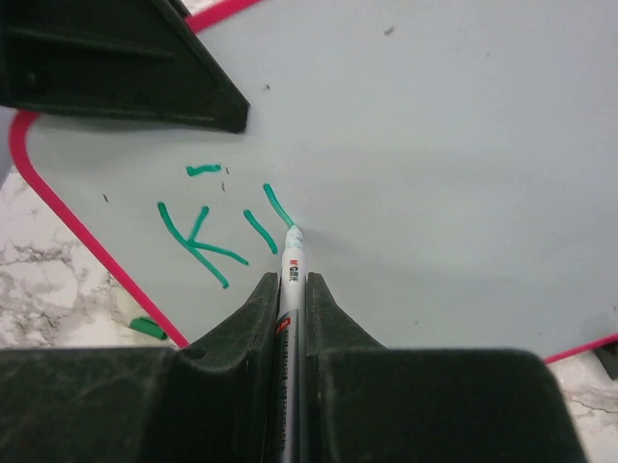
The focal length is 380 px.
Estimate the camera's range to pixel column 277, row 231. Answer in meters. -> Close to 0.195 m.
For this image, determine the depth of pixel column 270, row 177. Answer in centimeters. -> Close to 17.9 cm.
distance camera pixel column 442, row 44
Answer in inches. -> Roughly 5.9 in from the viewpoint.
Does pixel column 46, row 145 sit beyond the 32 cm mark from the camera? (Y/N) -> N.
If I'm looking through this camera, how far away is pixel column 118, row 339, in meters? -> Depth: 0.390 m.
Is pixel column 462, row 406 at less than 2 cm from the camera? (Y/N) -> N.
